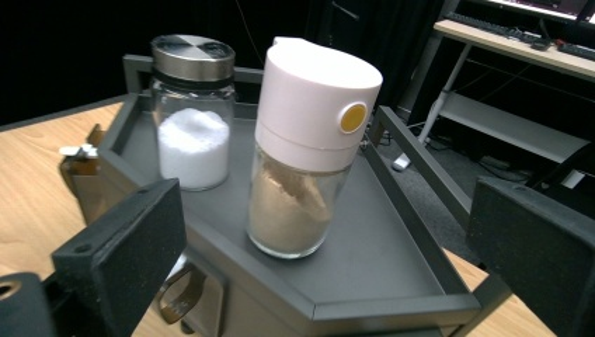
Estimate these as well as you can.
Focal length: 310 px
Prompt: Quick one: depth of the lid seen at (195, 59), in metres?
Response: The camera is 0.173 m from the lid seen at (195, 59).

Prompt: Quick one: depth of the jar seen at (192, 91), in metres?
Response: The camera is 0.184 m from the jar seen at (192, 91).

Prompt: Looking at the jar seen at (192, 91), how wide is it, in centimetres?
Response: Probably around 5.1 cm.

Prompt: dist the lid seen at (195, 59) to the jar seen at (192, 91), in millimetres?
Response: Straight line: 20 mm.

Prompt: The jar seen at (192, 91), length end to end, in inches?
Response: close to 4.0 in

